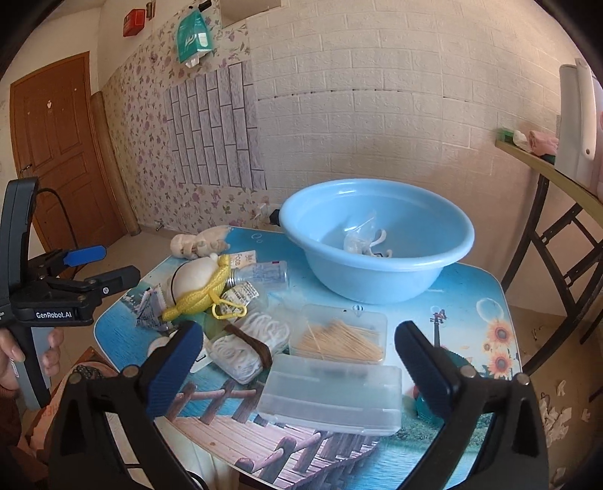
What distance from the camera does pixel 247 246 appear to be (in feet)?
1.35

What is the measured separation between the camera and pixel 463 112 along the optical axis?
0.47m

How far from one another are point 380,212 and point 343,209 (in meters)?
0.07

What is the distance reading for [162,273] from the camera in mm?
363

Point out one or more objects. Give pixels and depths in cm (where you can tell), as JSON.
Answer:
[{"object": "light blue basin", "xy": [377, 241], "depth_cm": 36.3}, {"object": "green packet", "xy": [426, 407]}, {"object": "toothpick box", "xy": [339, 336], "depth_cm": 22.2}, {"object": "coiled white cord", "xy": [249, 347]}, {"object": "clear lidded box", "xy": [332, 392]}, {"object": "small clear bottle", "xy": [264, 273]}]

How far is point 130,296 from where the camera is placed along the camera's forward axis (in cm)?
31.4

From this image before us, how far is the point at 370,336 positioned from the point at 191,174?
1266 millimetres

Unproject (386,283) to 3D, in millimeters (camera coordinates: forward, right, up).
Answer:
(224, 89, -29)

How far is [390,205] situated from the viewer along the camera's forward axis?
0.37 m

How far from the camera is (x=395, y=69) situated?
49.8cm

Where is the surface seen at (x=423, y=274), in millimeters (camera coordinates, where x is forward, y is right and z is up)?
(213, 128, -21)

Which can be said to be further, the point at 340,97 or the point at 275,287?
the point at 340,97

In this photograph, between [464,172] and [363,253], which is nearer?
[363,253]

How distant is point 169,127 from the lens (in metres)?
1.02

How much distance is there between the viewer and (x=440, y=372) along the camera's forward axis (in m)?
0.06

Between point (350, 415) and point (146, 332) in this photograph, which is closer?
point (350, 415)

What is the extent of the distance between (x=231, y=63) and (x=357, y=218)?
2.870ft

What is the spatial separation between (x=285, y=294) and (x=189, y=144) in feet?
3.68
